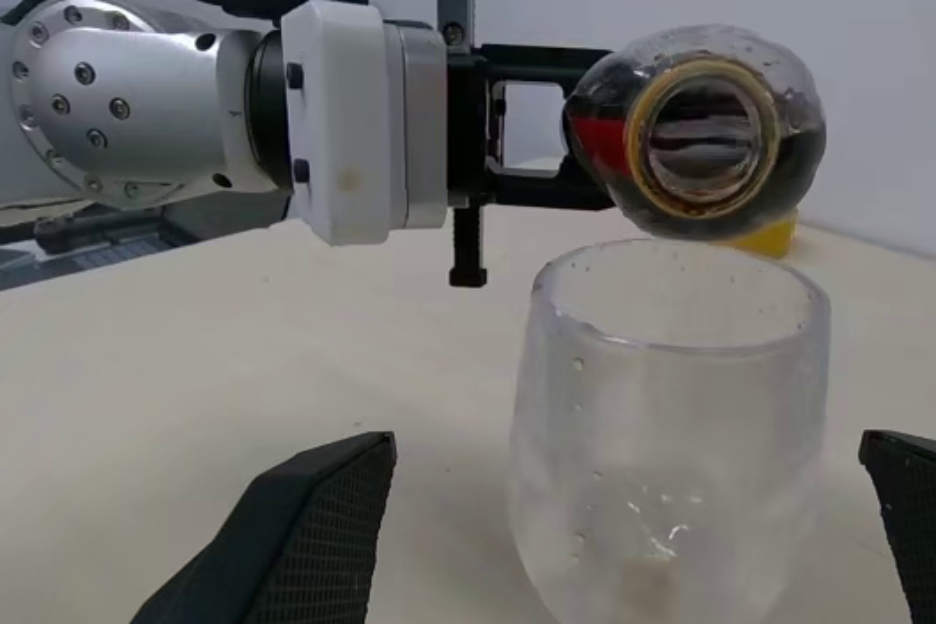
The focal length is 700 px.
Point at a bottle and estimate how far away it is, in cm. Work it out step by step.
Location: (694, 91)
Edges: (590, 172), (817, 96)
Size in pixels = sqrt((817 - 590)^2 + (172 - 96)^2) = 239 px
True size: about 5.6 cm
Depth = focal length * true size / size in pixels = 700 * 5.6 / 239 = 16.4 cm
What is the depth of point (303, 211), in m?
0.195
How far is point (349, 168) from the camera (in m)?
0.179
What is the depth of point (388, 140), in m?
0.181
